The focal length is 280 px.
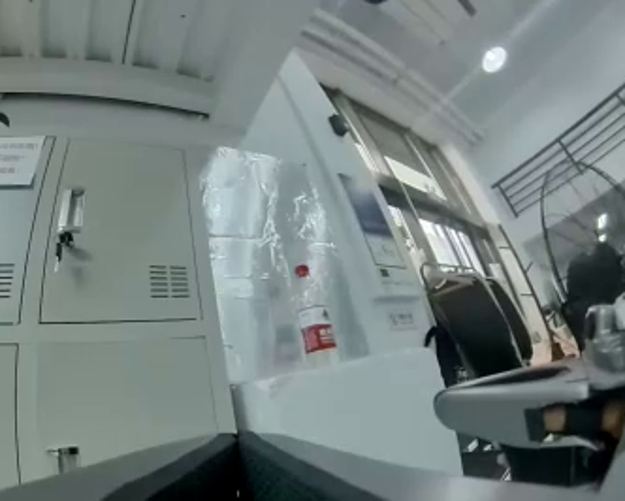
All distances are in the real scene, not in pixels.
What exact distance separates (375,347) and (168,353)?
115.0 cm

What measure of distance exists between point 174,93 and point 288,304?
132.3 cm

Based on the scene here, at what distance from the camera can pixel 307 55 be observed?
3549mm

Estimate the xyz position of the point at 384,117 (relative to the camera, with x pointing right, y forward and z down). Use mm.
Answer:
(1262, 4782, -2219)

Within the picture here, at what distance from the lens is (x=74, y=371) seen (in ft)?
0.895

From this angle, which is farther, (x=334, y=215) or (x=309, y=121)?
(x=309, y=121)

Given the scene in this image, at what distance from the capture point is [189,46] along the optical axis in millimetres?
1280

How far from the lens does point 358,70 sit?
400.6 cm

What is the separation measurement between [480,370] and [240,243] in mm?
1643

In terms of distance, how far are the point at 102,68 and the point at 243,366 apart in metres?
1.599

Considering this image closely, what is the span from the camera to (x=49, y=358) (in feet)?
0.850

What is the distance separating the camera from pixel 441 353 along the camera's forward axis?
5.427ft

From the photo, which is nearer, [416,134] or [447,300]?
[447,300]

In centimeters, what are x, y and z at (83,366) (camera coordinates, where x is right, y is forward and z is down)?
(-31.1, 28.5, 15.5)

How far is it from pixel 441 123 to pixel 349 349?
19.144 feet

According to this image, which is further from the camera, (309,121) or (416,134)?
(416,134)

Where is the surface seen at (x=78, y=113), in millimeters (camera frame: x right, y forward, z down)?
(-1057, 1022, -718)

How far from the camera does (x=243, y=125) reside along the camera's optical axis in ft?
5.154

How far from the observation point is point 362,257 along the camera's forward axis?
5.220 ft

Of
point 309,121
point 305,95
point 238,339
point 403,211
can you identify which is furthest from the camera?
point 403,211

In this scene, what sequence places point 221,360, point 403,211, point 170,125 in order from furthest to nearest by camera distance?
point 403,211 > point 170,125 > point 221,360

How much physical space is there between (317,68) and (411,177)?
1.906 metres

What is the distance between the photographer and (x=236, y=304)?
57.8 centimetres
